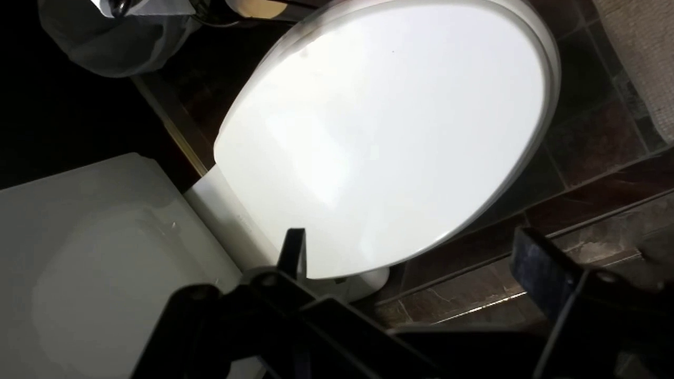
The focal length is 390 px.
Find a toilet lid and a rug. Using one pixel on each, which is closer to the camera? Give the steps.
Toilet lid: pixel (400, 126), depth: about 48.3 cm
Rug: pixel (643, 52), depth: about 69.7 cm
Compare the depths: 48.3 < 69.7
Answer: toilet lid
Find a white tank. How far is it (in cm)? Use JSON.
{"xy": [105, 252], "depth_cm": 51.6}
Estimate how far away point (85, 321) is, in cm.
44.8
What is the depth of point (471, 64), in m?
0.438
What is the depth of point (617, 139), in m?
0.756
